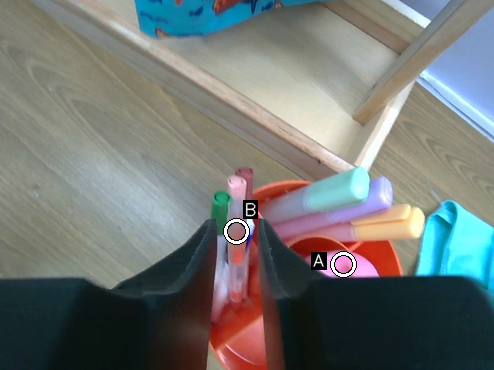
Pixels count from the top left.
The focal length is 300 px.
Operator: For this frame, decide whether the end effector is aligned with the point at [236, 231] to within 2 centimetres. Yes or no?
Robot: no
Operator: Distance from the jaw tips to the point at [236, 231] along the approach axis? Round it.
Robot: 2 centimetres
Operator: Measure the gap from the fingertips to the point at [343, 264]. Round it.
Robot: 6 centimetres
